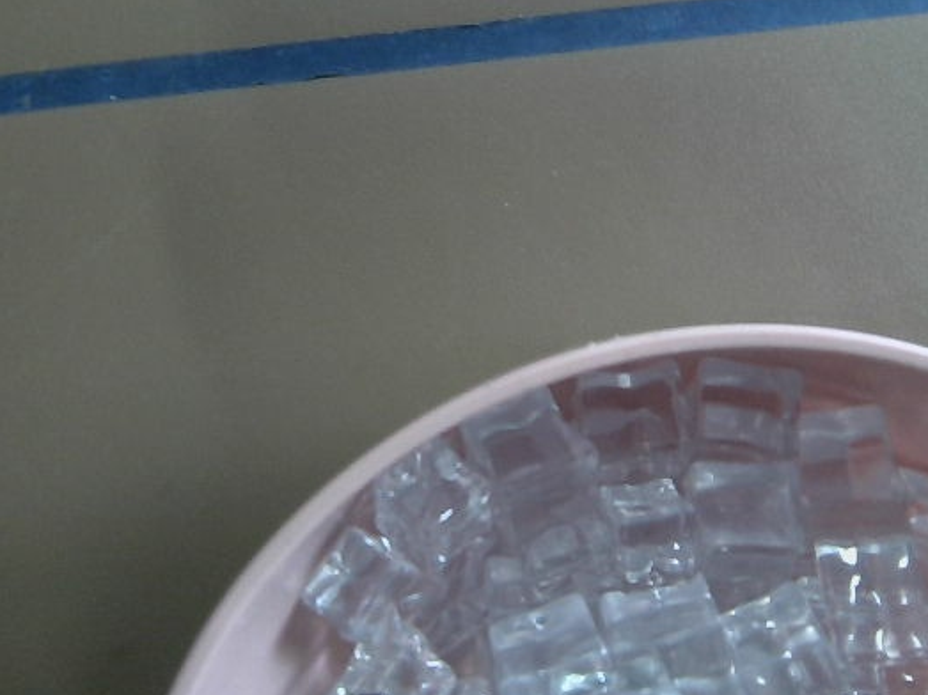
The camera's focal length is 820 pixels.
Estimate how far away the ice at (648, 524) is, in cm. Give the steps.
Physical span ≈ 2.2 cm
Edge pixels: (643, 484), (656, 581)
Span in pixels = √((656 - 643)² + (581 - 484)²) = 98 px
Depth = focal length × physical span / span in pixels = 820 × 2.2 / 98 = 18.4 cm
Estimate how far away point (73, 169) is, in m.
0.217
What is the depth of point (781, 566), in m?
0.180
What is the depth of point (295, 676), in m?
0.176
